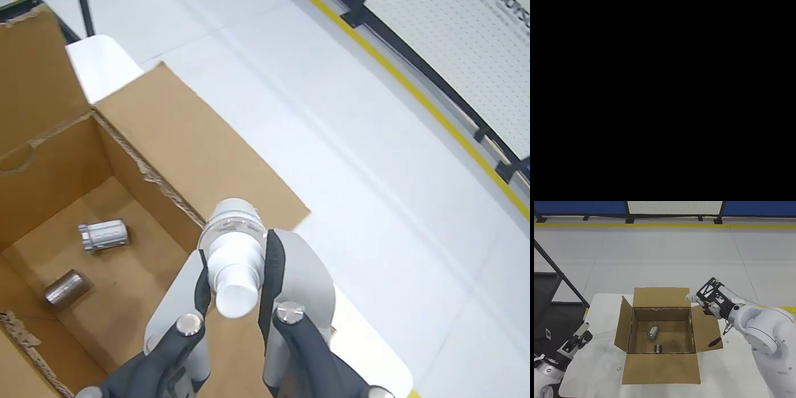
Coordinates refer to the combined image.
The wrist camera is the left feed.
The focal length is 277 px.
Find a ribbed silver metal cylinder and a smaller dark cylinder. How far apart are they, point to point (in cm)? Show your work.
Ribbed silver metal cylinder: pixel (103, 235), depth ≈ 41.4 cm
Smaller dark cylinder: pixel (66, 289), depth ≈ 38.9 cm
Difference across the image ≈ 8.6 cm
Depth difference = 41.4 - 38.9 = 2.5 cm
Distance = √(difference across the image² + depth difference²) = √(8.6² + 2.5²) = 9.0 cm
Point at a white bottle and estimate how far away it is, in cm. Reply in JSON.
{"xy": [232, 229], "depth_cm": 12.3}
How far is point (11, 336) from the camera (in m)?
0.266
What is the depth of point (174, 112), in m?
0.371
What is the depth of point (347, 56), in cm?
171.3
